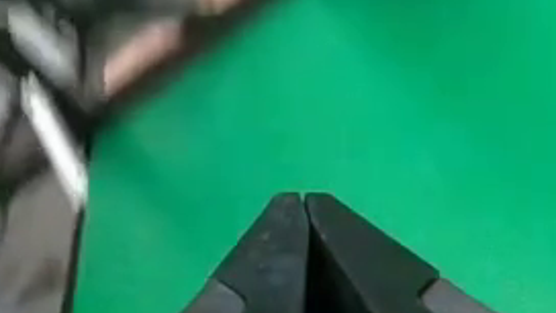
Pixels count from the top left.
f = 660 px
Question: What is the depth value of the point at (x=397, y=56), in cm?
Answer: 56.0

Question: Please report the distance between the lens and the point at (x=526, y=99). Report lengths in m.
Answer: 0.442

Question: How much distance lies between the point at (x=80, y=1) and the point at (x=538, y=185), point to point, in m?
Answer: 0.552

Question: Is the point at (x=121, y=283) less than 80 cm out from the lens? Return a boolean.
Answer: True

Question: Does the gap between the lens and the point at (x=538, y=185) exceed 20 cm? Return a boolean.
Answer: True

